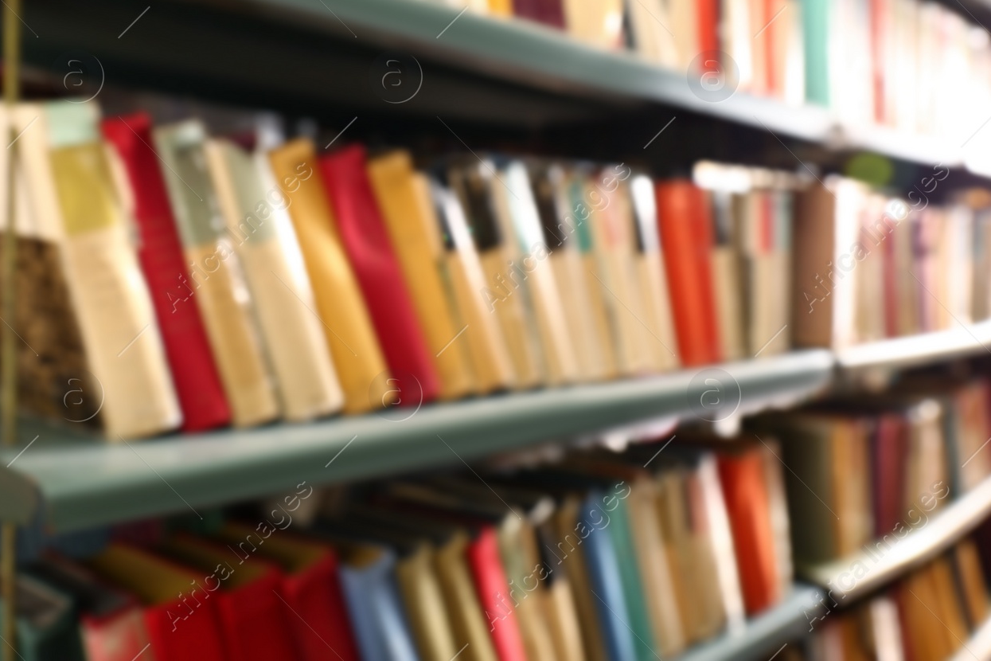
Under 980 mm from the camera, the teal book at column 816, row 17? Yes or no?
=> no
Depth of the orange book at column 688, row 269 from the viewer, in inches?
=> 41.6 in or so.
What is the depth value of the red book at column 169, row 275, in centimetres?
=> Depth: 65.4 cm.
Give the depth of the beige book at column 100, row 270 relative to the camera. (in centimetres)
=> Estimated at 61.2 cm.
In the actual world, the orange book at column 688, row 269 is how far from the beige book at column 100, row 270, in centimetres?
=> Just about 61.3 cm.
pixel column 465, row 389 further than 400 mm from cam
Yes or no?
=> yes
